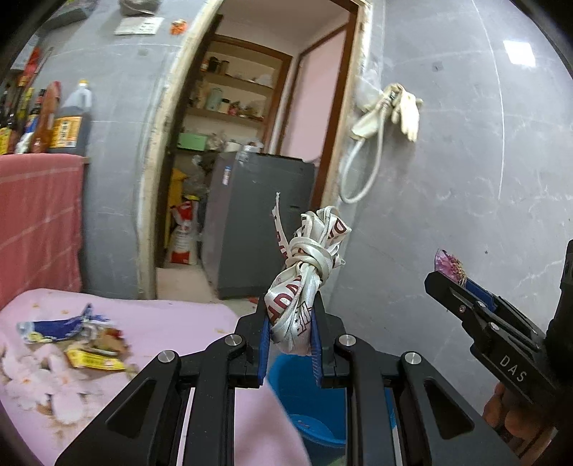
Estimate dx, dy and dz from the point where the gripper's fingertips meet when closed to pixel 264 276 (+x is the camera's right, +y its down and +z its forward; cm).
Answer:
(-14.5, 17.8, 119.2)

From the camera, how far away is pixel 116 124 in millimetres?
450

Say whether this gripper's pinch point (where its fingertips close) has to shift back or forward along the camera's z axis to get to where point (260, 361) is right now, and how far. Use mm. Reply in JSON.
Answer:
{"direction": "back", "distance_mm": 61}

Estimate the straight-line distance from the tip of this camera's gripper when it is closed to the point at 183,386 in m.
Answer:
0.08

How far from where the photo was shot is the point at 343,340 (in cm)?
7.5

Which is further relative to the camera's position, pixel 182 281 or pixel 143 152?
pixel 182 281

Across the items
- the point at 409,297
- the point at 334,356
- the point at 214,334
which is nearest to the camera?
the point at 334,356

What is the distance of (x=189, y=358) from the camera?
6.8cm

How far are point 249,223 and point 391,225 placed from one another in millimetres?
720

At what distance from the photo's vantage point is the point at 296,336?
0.10 metres

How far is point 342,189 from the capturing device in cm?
75.3

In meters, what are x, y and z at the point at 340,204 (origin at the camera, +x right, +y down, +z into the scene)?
(0.226, -0.159, 0.917)

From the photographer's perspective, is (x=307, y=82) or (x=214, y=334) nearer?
(x=214, y=334)

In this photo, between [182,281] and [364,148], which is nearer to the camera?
[364,148]

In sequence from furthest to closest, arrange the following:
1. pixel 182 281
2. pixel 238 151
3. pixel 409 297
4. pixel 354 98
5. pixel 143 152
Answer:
1. pixel 182 281
2. pixel 238 151
3. pixel 354 98
4. pixel 409 297
5. pixel 143 152

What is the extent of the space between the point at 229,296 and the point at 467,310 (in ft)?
4.19

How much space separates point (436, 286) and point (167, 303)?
38.1 cm

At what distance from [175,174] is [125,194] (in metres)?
0.94

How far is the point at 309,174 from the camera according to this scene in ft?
4.12

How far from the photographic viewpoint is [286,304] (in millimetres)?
98

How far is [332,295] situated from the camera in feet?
3.44

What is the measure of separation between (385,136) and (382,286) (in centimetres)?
62.3

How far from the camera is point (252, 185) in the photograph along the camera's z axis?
1.10 metres

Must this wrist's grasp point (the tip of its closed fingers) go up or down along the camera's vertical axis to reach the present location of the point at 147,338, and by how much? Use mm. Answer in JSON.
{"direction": "down", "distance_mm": 98}

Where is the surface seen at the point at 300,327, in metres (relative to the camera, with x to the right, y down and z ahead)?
(0.006, 0.040, 0.097)

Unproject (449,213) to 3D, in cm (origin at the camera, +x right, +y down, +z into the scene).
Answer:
(51.4, -9.0, 55.6)

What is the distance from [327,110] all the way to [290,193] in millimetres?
616
